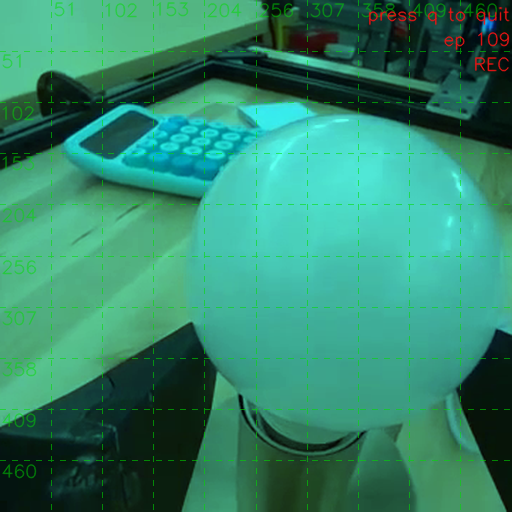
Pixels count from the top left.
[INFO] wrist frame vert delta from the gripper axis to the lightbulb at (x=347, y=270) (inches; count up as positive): 1
